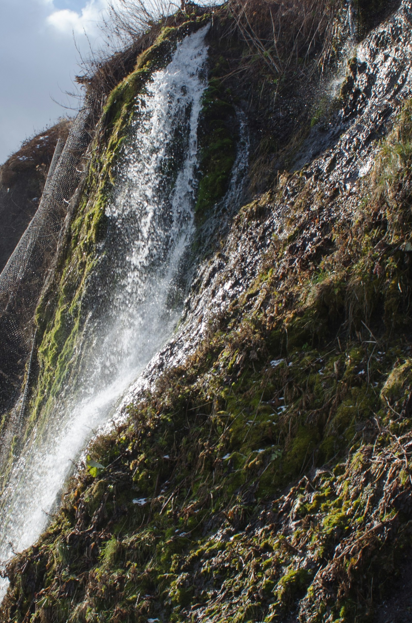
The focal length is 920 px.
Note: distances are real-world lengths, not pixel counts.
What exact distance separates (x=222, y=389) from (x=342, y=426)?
4.66ft

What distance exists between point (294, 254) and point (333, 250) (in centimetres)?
67

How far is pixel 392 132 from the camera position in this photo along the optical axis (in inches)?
316

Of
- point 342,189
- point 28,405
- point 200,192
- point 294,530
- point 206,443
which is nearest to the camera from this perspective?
point 294,530

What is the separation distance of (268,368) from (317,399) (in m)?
0.71

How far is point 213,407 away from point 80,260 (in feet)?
23.0

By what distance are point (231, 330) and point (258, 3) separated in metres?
6.30

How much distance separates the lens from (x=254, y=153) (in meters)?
11.5

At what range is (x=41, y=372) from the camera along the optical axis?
13.9m

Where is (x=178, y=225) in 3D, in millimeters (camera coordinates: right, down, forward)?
(-374, -1129, 11988)

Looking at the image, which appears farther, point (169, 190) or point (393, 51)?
point (169, 190)

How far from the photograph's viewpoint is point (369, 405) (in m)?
6.39

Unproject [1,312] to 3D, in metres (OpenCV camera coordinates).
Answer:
(-4.23, 0.01, 18.68)

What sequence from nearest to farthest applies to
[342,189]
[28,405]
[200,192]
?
[342,189]
[200,192]
[28,405]

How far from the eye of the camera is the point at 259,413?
7.15 metres

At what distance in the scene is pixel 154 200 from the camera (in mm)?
12657

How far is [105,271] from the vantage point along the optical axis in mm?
13113

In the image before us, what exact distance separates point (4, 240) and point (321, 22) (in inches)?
591

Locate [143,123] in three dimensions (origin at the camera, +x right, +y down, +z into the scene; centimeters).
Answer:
(-94, -278, 1357)

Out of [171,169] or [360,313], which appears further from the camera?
[171,169]

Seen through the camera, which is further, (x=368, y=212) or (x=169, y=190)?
(x=169, y=190)

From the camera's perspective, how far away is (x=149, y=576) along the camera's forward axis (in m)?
6.75

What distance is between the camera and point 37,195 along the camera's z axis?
968 inches
